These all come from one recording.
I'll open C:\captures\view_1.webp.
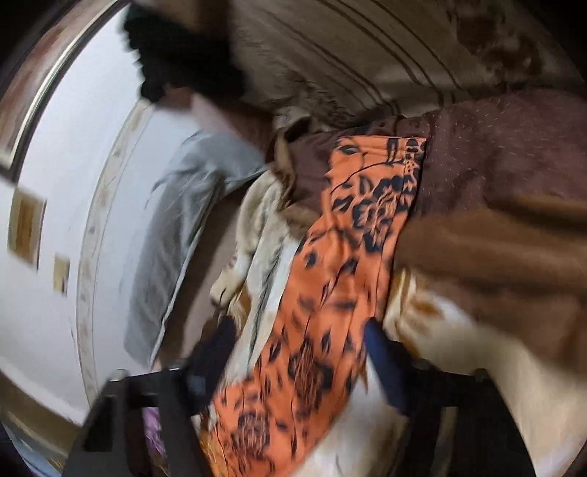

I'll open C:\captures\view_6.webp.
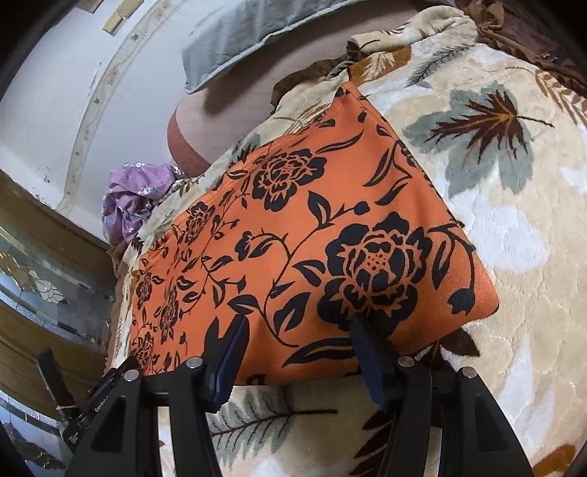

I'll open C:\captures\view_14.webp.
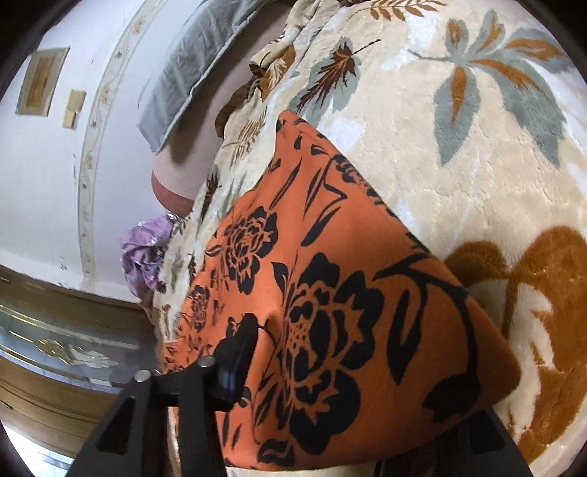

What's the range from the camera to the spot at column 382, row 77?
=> 13.2cm
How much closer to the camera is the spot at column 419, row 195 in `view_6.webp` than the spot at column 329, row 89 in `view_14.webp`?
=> 8.0cm
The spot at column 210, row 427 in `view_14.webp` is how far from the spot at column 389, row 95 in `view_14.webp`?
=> 21.1cm
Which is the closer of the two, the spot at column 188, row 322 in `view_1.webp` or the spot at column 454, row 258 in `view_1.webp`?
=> the spot at column 454, row 258 in `view_1.webp`
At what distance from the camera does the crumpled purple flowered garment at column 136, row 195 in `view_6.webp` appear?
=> 51.2cm
